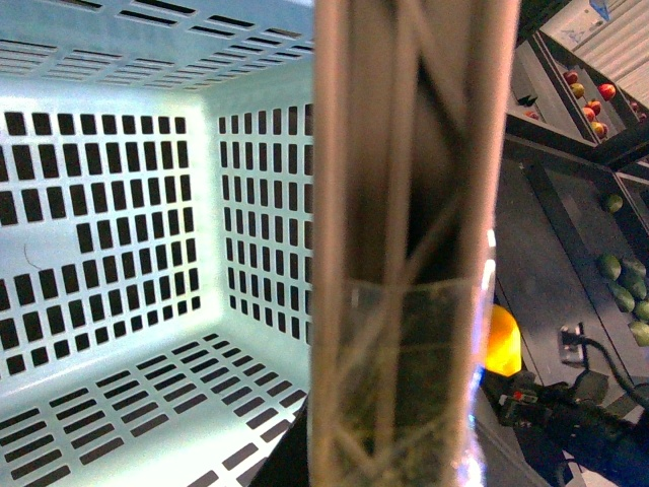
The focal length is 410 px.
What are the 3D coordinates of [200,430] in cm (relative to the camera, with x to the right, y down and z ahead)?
(-8.1, 11.8, 26.2)

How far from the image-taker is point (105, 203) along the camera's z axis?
0.921 feet

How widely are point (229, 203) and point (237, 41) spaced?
161 millimetres

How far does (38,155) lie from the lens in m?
0.250

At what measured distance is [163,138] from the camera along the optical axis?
0.305 m

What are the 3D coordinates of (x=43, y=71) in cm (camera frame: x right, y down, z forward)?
(-14.7, -9.3, 21.0)

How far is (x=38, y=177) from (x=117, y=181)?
0.046 metres

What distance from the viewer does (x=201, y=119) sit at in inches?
12.58

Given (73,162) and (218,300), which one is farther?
(218,300)

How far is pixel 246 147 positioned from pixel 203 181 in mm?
54

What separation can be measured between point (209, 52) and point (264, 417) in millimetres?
226

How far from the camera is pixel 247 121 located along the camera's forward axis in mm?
294

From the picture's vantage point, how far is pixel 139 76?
0.235 metres

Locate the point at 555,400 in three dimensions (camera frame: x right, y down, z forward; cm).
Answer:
(24.6, 16.1, 42.7)

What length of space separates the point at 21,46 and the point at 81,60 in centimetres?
3.3

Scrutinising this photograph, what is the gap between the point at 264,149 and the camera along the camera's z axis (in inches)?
11.47

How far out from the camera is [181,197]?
326 mm

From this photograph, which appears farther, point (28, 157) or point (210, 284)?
point (210, 284)

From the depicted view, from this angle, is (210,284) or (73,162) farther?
(210,284)

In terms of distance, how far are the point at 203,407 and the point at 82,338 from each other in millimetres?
102

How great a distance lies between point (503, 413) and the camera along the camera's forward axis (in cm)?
44.6
